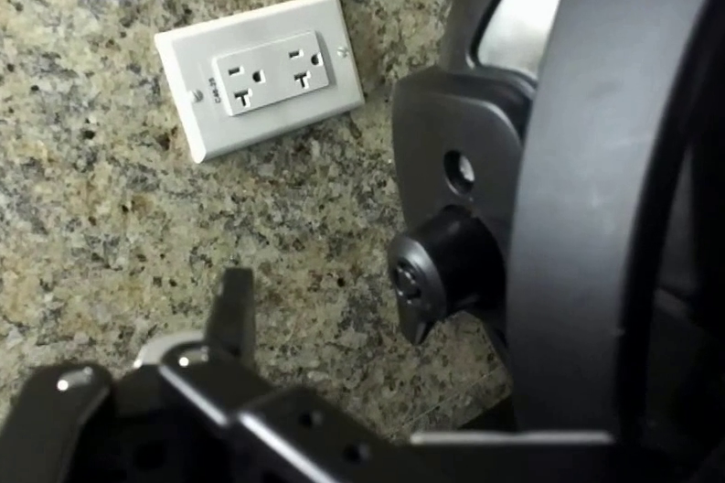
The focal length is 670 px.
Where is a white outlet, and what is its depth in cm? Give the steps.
Location: (258, 65)
Edges: (244, 13), (282, 132)
Size in pixels = √((282 - 244)² + (132 - 13)²) = 125 px
True size ≈ 7.0 cm
Depth = focal length × true size / size in pixels = 670 × 7.0 / 125 = 37.5 cm
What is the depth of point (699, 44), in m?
0.106
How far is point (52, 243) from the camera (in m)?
0.345
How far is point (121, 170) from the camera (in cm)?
36.0
